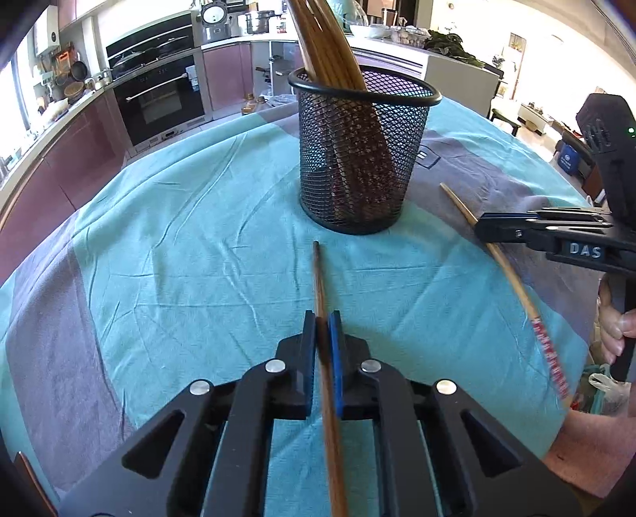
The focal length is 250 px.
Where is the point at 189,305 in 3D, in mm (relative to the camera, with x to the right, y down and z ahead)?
(-79, 29, 130)

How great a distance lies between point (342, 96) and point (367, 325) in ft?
0.375

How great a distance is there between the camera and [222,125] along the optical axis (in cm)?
24.5

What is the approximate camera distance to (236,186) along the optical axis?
19.2 cm

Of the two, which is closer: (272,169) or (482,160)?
(272,169)

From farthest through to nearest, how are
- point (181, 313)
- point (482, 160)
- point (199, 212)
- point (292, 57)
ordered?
1. point (292, 57)
2. point (482, 160)
3. point (199, 212)
4. point (181, 313)

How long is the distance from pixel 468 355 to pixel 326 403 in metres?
0.084

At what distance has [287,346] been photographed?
0.312 feet

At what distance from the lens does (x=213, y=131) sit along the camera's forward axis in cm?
23.8

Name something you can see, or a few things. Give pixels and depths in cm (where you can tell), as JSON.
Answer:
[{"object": "black wire-mesh cylindrical basket", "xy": [357, 158]}, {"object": "dark brown wooden chopstick", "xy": [318, 274], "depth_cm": 14.5}]

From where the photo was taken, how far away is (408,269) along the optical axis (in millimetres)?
149

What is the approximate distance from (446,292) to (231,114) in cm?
250.6

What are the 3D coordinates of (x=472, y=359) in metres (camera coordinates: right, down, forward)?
(0.088, 0.059, 0.113)

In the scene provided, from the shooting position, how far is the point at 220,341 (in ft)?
0.391

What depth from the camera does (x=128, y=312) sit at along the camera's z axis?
0.402 ft

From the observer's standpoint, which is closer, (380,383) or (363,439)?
(380,383)

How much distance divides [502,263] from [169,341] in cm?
23.4

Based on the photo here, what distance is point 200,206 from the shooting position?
0.584ft
